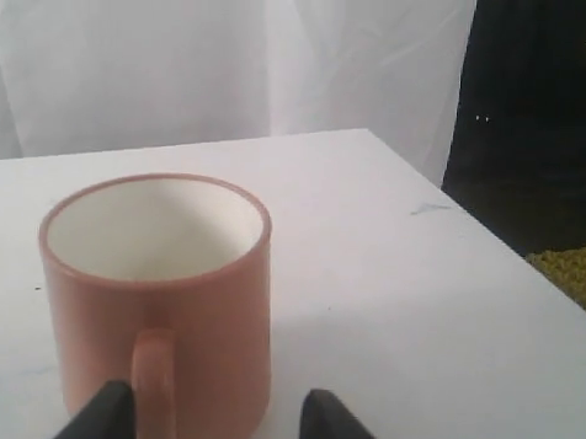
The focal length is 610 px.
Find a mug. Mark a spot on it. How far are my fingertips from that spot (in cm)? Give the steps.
Where the fingertips would meet: at (215, 431), depth ≈ 12.0 cm
Mug: at (155, 258), depth ≈ 26.0 cm
Forward = object depth − fingertip depth = 26.0 − 12.0 = 14.0 cm
Right of the fingertips ≈ -2.6 cm
Down from the fingertips ≈ -3.7 cm
Total distance = √(forward² + right² + down²) = √(14.0² + (-2.6)² + (-3.7)²) = 14.7 cm
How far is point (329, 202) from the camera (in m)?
0.425
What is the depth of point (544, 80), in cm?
241.6
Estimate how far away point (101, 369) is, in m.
0.200
